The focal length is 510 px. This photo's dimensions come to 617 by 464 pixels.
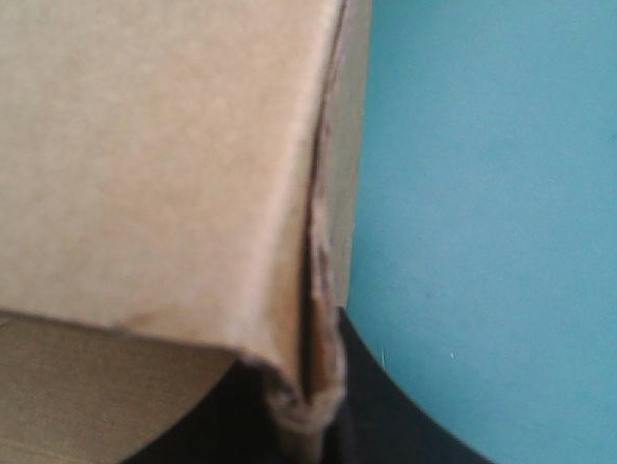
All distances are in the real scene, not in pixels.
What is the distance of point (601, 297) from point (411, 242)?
0.089 meters

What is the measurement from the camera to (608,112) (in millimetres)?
261

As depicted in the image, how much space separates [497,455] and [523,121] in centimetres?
16.1

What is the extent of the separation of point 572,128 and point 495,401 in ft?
0.459

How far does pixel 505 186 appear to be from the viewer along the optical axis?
25.9cm

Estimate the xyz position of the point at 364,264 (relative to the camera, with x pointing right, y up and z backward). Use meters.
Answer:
(0.028, -0.016, -0.257)

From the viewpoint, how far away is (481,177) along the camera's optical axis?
261 millimetres

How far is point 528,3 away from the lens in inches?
11.00

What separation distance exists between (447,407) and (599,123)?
16.0cm

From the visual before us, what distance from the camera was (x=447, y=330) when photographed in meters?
0.246

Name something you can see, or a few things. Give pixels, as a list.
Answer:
- box [145, 161]

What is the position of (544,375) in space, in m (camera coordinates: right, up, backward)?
(0.107, -0.065, -0.238)

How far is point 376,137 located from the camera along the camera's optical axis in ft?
0.891

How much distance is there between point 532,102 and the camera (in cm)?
26.7

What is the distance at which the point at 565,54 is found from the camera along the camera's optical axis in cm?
27.1
